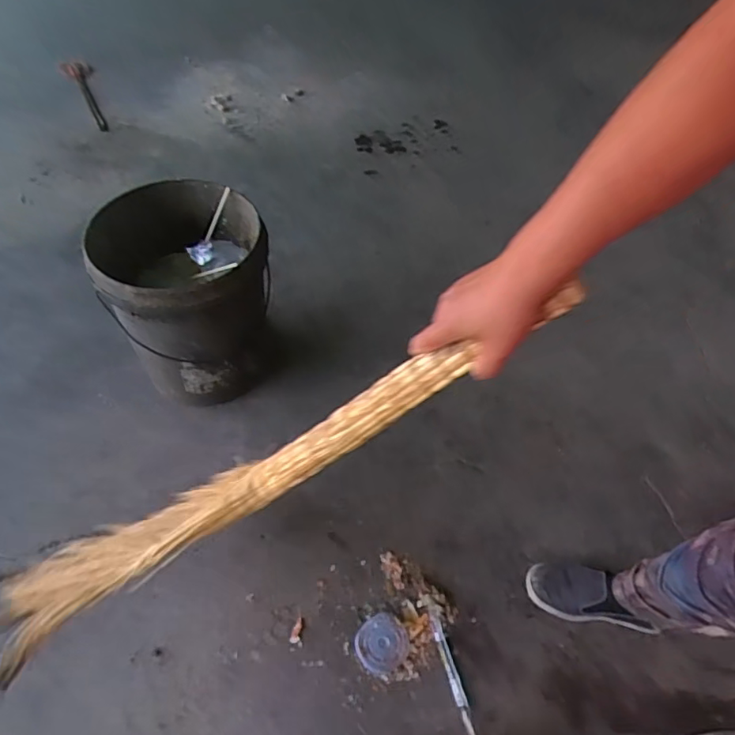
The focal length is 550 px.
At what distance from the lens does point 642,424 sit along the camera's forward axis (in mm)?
1285

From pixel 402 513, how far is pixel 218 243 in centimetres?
63.6

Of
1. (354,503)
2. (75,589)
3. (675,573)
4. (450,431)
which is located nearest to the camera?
(75,589)

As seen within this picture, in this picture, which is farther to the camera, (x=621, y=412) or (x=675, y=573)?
(x=621, y=412)

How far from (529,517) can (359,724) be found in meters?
0.500

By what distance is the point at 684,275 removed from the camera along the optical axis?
1.521 m

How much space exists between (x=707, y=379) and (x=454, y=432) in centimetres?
72.1

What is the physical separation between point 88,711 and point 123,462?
0.425 meters

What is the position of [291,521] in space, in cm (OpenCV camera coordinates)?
(-14.7, 29.5, 105.7)

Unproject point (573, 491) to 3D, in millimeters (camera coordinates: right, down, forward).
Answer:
(437, 264, 1167)

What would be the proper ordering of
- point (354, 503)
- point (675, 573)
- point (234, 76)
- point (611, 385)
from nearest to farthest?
point (675, 573), point (354, 503), point (611, 385), point (234, 76)

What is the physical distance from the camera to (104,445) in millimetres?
1114

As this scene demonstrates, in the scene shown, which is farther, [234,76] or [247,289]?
[234,76]

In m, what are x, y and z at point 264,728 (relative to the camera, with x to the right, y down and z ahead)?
(-0.160, 0.560, 0.854)

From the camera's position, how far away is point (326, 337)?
50.47 inches

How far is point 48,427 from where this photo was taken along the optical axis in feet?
3.680

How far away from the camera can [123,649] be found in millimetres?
912

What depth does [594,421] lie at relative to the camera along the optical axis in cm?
127.6

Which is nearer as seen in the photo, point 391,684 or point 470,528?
point 391,684

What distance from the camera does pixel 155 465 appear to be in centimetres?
110.9

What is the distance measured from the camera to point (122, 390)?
119.4 centimetres

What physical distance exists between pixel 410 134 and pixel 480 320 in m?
1.813

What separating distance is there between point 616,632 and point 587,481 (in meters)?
0.311
